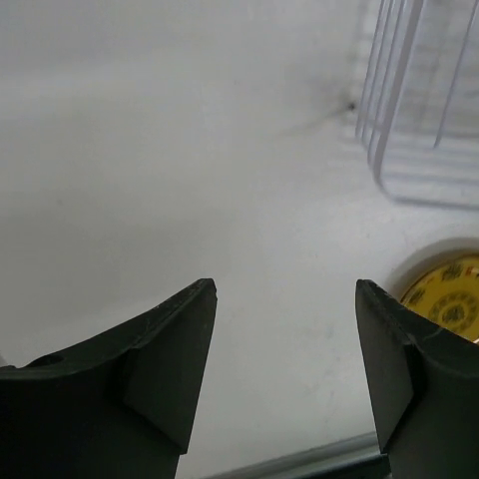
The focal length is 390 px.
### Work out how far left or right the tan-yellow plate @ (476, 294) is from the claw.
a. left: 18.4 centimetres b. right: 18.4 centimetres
b

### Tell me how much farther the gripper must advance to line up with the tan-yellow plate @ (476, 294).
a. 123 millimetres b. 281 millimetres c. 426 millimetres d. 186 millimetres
a

